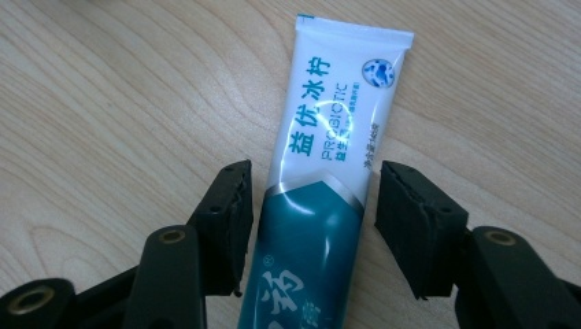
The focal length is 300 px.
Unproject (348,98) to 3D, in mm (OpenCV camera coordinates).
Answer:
(21, -24, 106)

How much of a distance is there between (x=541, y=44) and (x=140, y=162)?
0.558ft

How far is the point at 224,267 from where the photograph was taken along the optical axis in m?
0.07

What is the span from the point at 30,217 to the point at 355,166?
0.13 meters

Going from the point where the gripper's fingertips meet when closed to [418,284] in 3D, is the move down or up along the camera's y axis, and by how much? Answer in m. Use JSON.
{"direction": "down", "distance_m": 0.021}

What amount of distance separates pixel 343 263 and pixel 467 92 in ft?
0.29

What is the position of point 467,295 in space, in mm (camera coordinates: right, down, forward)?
(40, 29, 66)

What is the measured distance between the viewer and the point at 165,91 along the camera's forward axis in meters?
0.13

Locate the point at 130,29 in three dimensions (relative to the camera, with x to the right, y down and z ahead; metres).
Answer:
(-0.071, -0.061, 0.132)

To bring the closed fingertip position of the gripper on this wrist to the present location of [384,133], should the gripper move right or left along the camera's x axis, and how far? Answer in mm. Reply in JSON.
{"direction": "right", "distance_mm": 29}

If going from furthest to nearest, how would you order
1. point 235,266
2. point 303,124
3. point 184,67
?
point 184,67 > point 303,124 > point 235,266

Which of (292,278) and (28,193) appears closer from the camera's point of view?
(292,278)

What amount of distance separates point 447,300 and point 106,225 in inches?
5.30

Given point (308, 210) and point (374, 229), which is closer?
point (308, 210)

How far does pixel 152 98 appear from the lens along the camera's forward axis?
12.7 cm

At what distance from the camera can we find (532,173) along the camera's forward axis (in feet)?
0.37

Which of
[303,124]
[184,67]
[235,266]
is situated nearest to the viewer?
[235,266]

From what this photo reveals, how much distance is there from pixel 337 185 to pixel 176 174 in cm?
6.9

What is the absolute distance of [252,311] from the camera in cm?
8.0

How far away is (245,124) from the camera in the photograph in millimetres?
122

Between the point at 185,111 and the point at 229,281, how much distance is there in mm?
78

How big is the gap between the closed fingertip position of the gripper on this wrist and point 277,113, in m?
0.03

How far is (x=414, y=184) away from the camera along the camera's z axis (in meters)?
0.08

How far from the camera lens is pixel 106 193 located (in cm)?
12.2

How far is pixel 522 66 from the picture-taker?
11.8 cm

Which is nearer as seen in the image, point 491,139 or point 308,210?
point 308,210

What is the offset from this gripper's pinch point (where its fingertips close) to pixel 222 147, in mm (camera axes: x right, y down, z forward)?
(-36, -16, 9)
